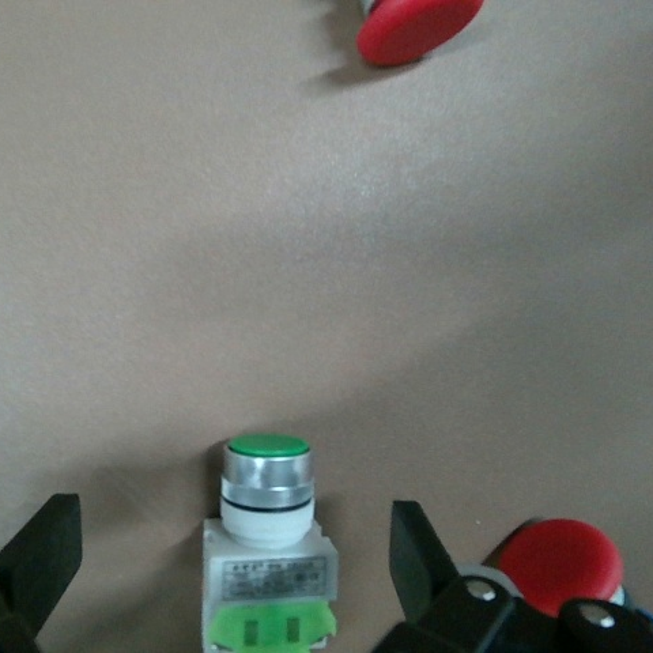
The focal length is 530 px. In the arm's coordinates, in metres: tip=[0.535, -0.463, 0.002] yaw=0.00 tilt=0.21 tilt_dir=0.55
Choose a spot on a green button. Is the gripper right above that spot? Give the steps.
Green button: pixel (268, 544)
Going straight down, the gripper lands at: (236, 531)
Error right in the picture ≈ 0.007 m
Error up in the picture ≈ 0.002 m
Picture right, in the arm's axes = (cos(yaw), sin(yaw)) = (cos(0.00), sin(0.00)) = (1.000, 0.000)
Picture up, in the arm's axes = (-sin(yaw), cos(yaw)) = (0.000, 1.000)
Move = error right × picture right + error up × picture up = 0.007 × (1.000, 0.000) + 0.002 × (0.000, 1.000) = (0.007, 0.002) m
Target = tip + move = (0.535, -0.463) + (0.007, 0.002) = (0.542, -0.461) m
Length of the move = √(0.007² + 0.002²) = 0.007 m
Lined up (within 0.02 m)? 0.007 < 0.02, so yes
